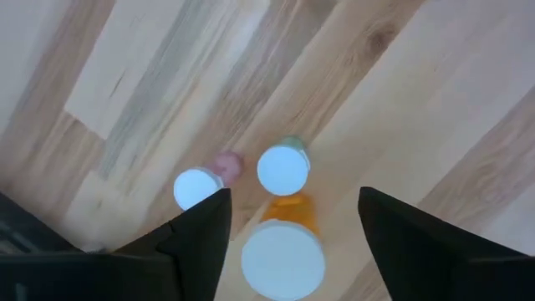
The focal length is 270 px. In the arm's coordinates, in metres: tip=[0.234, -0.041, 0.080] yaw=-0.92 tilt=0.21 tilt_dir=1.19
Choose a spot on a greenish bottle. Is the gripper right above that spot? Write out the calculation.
Greenish bottle: pixel (283, 168)
Spot straight below the gripper: (296, 180)
Offset right in the picture ≈ -0.007 m
Offset up in the picture ≈ 0.006 m
Picture right, in the arm's axes = (cos(yaw), sin(yaw)) = (cos(-0.92), sin(-0.92)) = (0.606, -0.796)
Picture up, in the arm's axes = (-sin(yaw), cos(yaw)) = (0.796, 0.606)
Move = offset right × picture right + offset up × picture up = -0.007 × (0.606, -0.796) + 0.006 × (0.796, 0.606) = (0.001, 0.009) m
New position = tip + move = (0.234, -0.041) + (0.001, 0.009) = (0.235, -0.032) m
Distance to move = √(0.001² + 0.009²) = 0.009 m
Lined up (within 0.02 m)? 0.009 < 0.02, so yes
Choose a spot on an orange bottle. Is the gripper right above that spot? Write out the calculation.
Orange bottle: pixel (284, 252)
Spot straight below the gripper: (296, 180)
Offset right in the picture ≈ -0.005 m
Offset up in the picture ≈ -0.039 m
Picture right, in the arm's axes = (cos(yaw), sin(yaw)) = (cos(-0.92), sin(-0.92)) = (0.606, -0.796)
Picture up, in the arm's axes = (-sin(yaw), cos(yaw)) = (0.796, 0.606)
Move = offset right × picture right + offset up × picture up = -0.005 × (0.606, -0.796) + (-0.039) × (0.796, 0.606) = (-0.034, -0.020) m
New position = tip + move = (0.234, -0.041) + (-0.034, -0.020) = (0.200, -0.061) m
Distance to move = √((-0.034)² + (-0.020)²) = 0.039 m
Lined up (within 0.02 m)? 0.039 ≥ 0.02, so no
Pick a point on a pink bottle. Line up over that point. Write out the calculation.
Pink bottle: pixel (201, 186)
Spot straight below the gripper: (296, 180)
Offset right in the picture ≈ -0.051 m
Offset up in the picture ≈ -0.005 m
Picture right, in the arm's axes = (cos(yaw), sin(yaw)) = (cos(-0.92), sin(-0.92)) = (0.606, -0.796)
Picture up, in the arm's axes = (-sin(yaw), cos(yaw)) = (0.796, 0.606)
Move = offset right × picture right + offset up × picture up = -0.051 × (0.606, -0.796) + (-0.005) × (0.796, 0.606) = (-0.035, 0.038) m
New position = tip + move = (0.234, -0.041) + (-0.035, 0.038) = (0.199, -0.003) m
Distance to move = √((-0.035)² + 0.038²) = 0.052 m
Already lined up (within 0.02 m)? 0.052 ≥ 0.02, so no
